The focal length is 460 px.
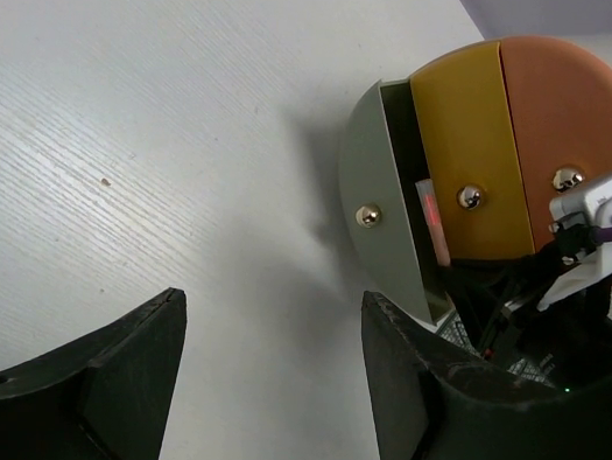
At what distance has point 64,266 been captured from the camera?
31.3 cm

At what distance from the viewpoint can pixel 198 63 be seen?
388 millimetres

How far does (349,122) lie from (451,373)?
1.165 feet

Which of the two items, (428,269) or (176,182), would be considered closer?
(176,182)

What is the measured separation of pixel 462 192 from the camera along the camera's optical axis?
0.39 metres

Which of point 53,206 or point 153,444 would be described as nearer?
point 153,444

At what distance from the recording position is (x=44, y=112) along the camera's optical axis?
31.2cm

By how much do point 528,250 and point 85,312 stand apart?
0.34 m

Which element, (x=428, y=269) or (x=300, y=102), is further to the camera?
(x=300, y=102)

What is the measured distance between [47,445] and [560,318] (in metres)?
0.29

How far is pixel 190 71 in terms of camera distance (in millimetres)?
383

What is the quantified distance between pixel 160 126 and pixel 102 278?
0.418 feet

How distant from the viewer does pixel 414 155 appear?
1.369ft

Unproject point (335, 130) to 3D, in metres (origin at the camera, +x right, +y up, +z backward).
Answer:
(0.030, 0.103, -0.480)

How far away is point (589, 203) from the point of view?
0.24 metres

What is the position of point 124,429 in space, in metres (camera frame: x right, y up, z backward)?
(-0.038, -0.041, -0.092)

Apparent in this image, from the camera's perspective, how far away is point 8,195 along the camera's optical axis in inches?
11.63
